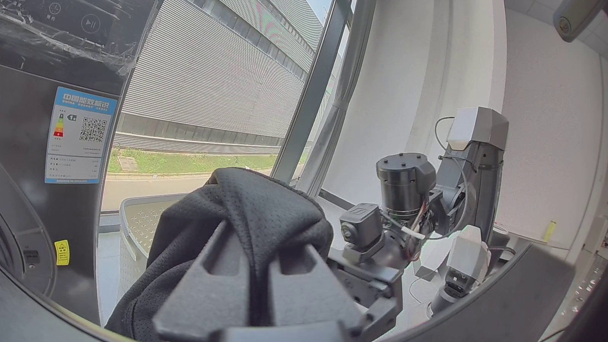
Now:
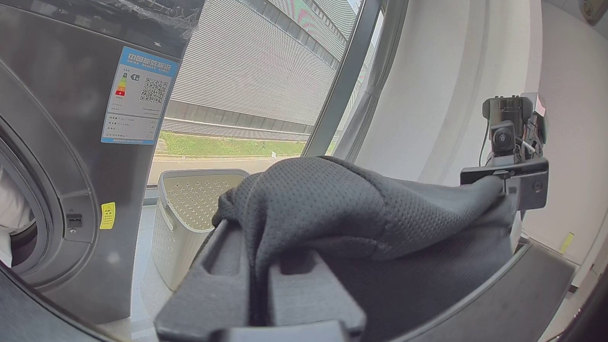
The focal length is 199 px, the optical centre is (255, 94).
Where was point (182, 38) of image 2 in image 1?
[119, 75]
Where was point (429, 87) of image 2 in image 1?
[396, 97]
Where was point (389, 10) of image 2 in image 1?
[354, 24]
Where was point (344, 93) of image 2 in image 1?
[312, 108]
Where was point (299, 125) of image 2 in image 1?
[271, 138]
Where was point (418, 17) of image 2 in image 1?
[383, 31]
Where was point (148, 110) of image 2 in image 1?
[89, 149]
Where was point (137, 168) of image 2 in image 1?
[85, 207]
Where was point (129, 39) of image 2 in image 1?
[64, 78]
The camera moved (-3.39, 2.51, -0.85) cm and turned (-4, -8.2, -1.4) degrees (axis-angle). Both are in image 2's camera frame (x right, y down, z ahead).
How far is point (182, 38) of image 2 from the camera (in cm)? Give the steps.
Match in image 1: (119, 75)
Lens distortion: too large to triangulate
Estimated depth ≈ 21.3 cm
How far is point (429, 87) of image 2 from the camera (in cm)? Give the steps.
Match in image 1: (396, 97)
Lens distortion: too large to triangulate
Estimated depth ≈ 143.2 cm
